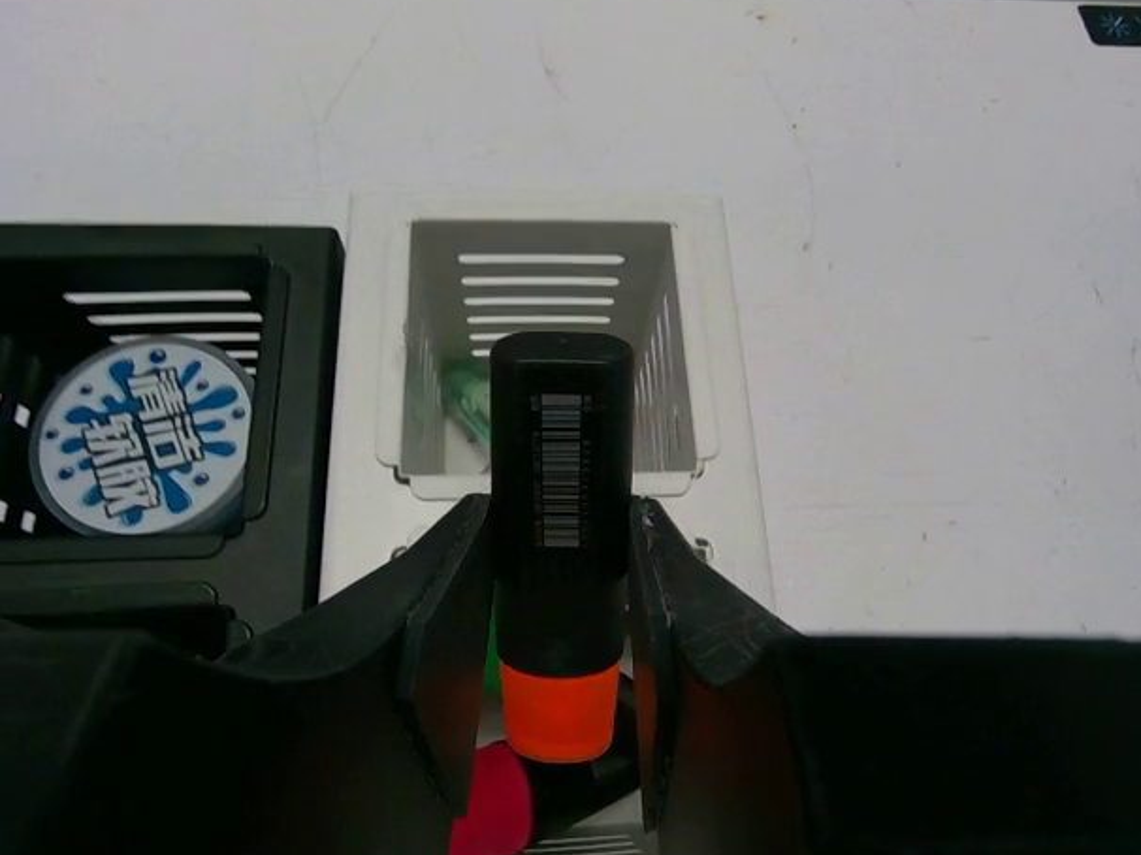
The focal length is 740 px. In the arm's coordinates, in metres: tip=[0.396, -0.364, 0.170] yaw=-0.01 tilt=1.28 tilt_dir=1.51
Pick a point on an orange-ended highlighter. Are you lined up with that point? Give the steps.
Orange-ended highlighter: pixel (560, 466)
Where the gripper would land, going straight down: (561, 514)
Offset right in the picture ≈ -0.002 m
Offset up in the picture ≈ 0.003 m
Picture right, in the arm's axes = (cos(yaw), sin(yaw)) = (cos(-0.01), sin(-0.01)) = (1.000, -0.010)
Picture up, in the arm's axes = (-sin(yaw), cos(yaw)) = (0.010, 1.000)
Move = offset right × picture right + offset up × picture up = -0.002 × (1.000, -0.010) + 0.003 × (0.010, 1.000) = (-0.002, 0.003) m
New position = tip + move = (0.396, -0.364) + (-0.002, 0.003) = (0.394, -0.361) m
Length of the move = √((-0.002)² + 0.003²) = 0.004 m
Lined up (within 0.02 m)? 0.004 < 0.02, so yes
